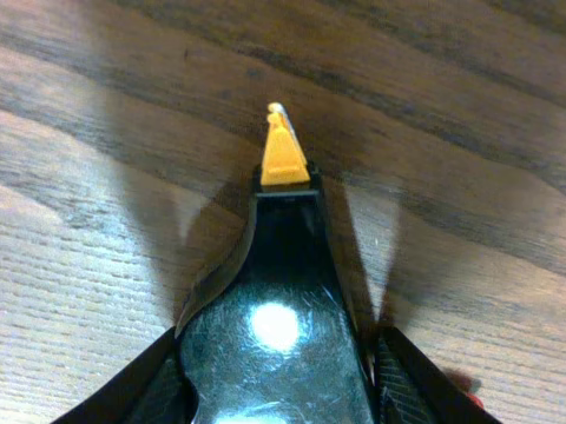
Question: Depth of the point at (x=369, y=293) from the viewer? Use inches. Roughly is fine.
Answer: 3 inches.

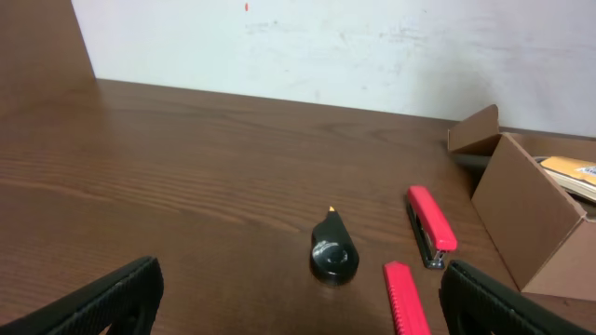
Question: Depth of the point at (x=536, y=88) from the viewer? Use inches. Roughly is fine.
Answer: 21 inches.

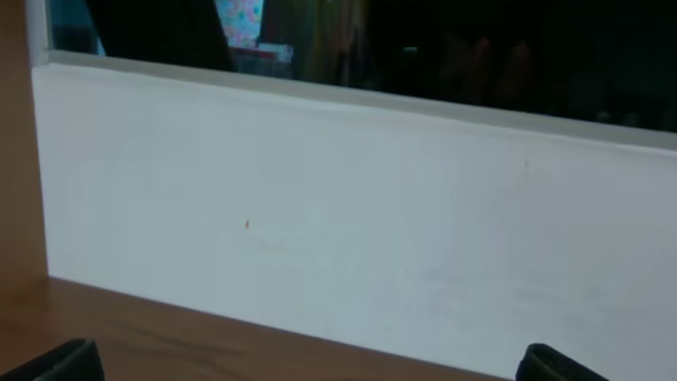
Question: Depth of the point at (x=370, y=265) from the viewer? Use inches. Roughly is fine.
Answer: 26 inches.

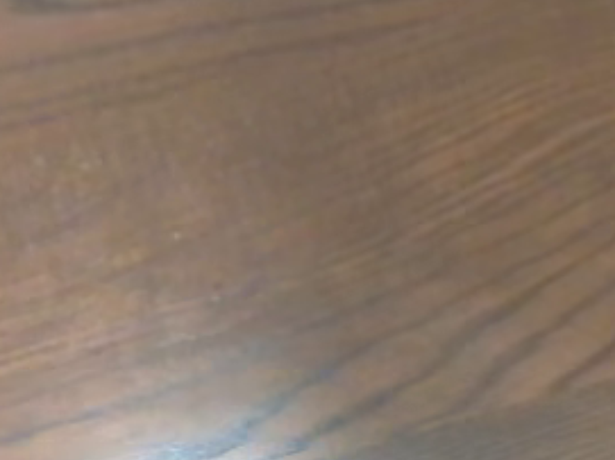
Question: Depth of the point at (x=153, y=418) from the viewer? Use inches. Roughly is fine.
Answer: 14 inches.

